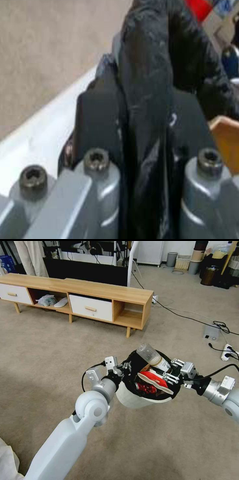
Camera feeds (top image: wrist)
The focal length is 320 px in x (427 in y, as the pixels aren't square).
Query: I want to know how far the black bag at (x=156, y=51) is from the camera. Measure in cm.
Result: around 11.3 cm
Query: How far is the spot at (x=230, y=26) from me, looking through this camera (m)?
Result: around 2.275 m
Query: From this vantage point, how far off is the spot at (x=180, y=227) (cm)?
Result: around 9.2 cm
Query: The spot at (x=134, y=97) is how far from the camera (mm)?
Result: around 105 mm
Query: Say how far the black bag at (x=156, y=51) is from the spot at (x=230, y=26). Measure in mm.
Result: around 2350 mm
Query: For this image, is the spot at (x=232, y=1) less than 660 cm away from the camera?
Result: yes
